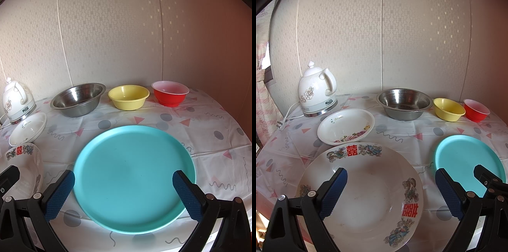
The white electric kettle at [317, 90] closer than 0.7 metres to the lens? Format: JSON
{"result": true}
When you look at this picture and think about how far things are from the camera, which would you say is nearer, the point at [393, 150] or the steel bowl at [404, 104]? Format: JSON
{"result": "point at [393, 150]"}
How far is the point at [305, 208] from me, looking through this camera in metres? Format: JSON
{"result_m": 0.05}
distance camera the point at [450, 188]
Use metres. Format: JSON
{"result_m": 0.07}
